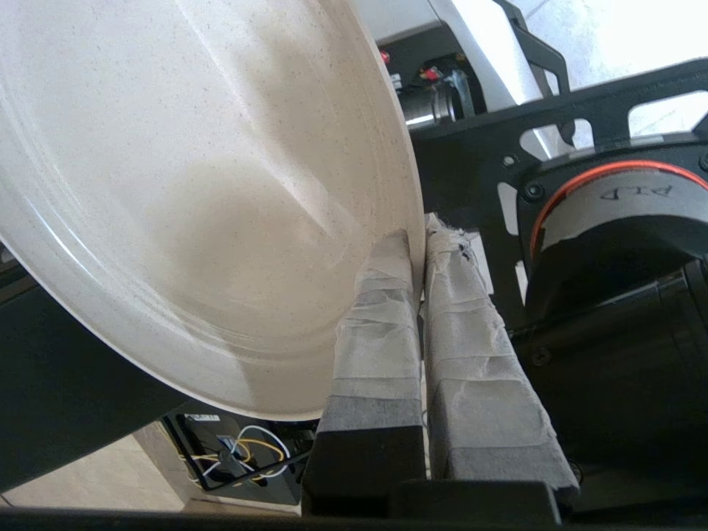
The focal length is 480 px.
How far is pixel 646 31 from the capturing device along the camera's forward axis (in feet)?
2.810

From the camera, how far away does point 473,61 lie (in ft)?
2.540

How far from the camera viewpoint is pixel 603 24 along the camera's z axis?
2.886ft

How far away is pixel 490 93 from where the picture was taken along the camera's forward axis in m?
0.788

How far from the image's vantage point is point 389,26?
2.626 ft

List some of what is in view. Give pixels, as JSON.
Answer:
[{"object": "plate", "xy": [148, 183]}]
